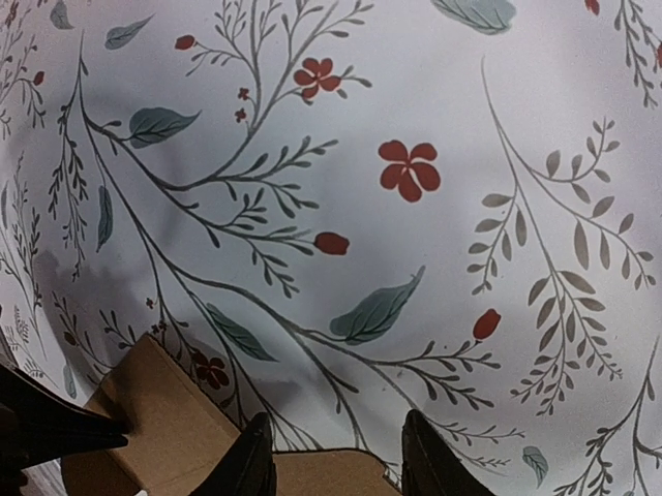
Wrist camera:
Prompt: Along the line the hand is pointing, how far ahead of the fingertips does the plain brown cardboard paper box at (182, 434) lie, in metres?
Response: About 0.020m, forward only.

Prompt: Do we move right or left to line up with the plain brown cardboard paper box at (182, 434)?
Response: Left, as far as I can tell.

